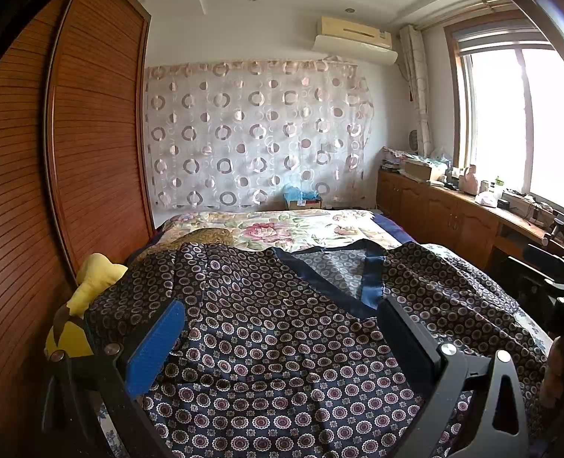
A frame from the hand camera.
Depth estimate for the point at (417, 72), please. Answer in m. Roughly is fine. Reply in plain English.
The camera's distance to the point at (417, 72) comes out to 1.5 m.
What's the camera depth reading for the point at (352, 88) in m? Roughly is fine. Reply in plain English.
The point at (352, 88) sits 1.8 m from the camera.
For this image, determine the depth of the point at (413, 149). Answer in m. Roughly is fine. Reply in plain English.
Along the camera's viewing axis, the point at (413, 149) is 2.0 m out.
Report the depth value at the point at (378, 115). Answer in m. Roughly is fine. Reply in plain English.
The point at (378, 115) sits 2.0 m from the camera.
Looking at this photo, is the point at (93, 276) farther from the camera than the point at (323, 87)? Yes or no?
No.
